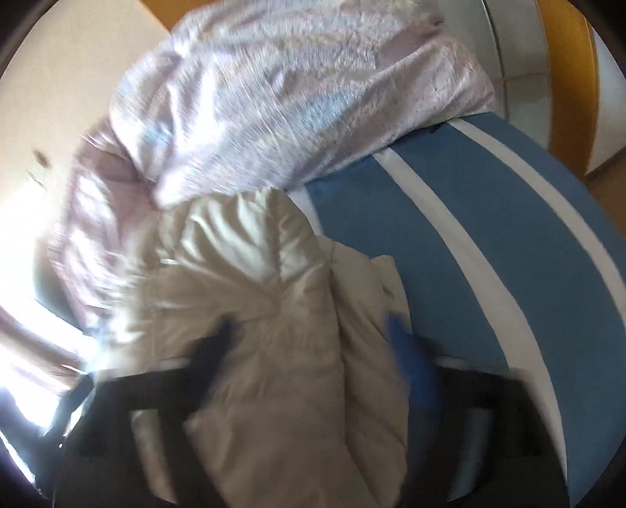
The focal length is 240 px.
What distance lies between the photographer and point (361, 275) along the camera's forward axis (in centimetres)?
14.7

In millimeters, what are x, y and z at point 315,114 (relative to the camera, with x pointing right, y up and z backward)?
(4, 165, -247)

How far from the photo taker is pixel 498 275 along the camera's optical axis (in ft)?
0.490

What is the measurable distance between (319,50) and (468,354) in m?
0.331

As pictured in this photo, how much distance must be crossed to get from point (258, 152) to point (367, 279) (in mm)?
223

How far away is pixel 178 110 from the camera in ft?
0.834

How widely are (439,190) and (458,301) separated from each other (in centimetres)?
12.3

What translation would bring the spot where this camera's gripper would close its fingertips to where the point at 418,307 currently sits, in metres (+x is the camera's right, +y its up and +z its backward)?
(0.082, -0.004, -0.043)

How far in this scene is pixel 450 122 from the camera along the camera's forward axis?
0.268 meters

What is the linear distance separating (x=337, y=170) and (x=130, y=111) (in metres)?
0.348

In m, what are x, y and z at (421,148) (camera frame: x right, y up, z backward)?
(0.142, 0.140, -0.266)

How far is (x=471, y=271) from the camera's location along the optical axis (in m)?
0.164

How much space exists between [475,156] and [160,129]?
436 mm

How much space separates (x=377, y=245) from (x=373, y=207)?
5.0cm

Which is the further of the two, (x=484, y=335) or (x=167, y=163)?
(x=167, y=163)

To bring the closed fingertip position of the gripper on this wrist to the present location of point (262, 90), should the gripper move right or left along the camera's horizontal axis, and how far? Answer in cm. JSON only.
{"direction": "left", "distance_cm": 5.9}

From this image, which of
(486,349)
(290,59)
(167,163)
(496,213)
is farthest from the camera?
(167,163)

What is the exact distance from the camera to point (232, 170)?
0.296m

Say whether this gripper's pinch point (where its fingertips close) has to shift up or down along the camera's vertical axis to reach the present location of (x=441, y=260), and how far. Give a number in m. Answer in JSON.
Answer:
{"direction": "up", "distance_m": 0.033}

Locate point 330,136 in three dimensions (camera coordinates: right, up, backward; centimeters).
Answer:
(2.2, 14.4, -26.6)

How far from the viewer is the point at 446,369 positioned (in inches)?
2.59

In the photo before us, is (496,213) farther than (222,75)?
No

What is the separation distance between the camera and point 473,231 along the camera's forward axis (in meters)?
0.179

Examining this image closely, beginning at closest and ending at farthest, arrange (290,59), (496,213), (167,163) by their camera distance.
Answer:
(496,213)
(290,59)
(167,163)

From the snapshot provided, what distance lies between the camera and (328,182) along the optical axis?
0.310 meters

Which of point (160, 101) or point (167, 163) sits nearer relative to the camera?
point (160, 101)

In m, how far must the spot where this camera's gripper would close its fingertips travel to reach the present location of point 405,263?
0.111
